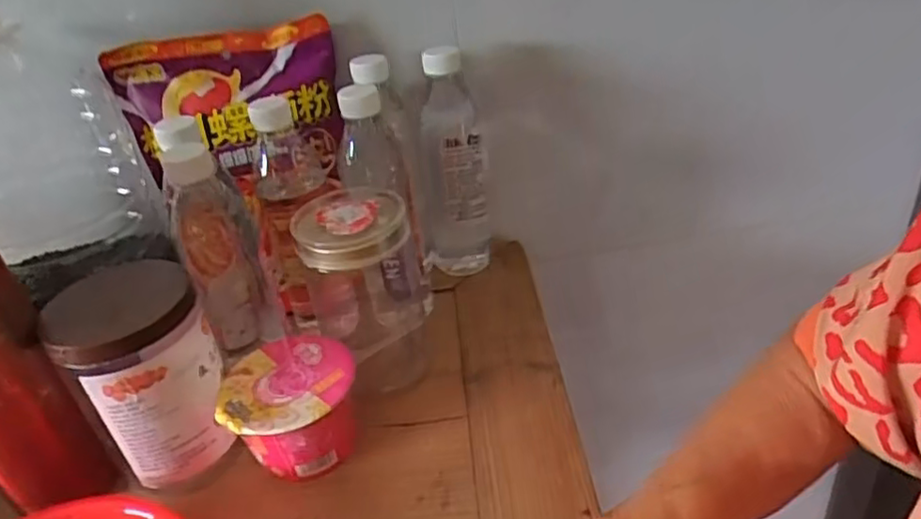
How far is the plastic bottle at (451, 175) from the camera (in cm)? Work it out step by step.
Edges: (443, 45), (464, 276)
Real span: about 23.5 cm
Span in the image = sqrt((464 - 443)^2 + (276 - 45)^2) = 232 px
Focal length: about 660 px
Distance from the camera = focal length * real span / span in the image = 660 * 23.5 / 232 = 66.9 cm
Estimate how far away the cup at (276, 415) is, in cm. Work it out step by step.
Edges: (289, 336), (289, 479)
Real span: about 11.0 cm
Span in the image = 479 - 336 = 143 px
Distance from the camera = focal length * real span / span in the image = 660 * 11.0 / 143 = 50.8 cm
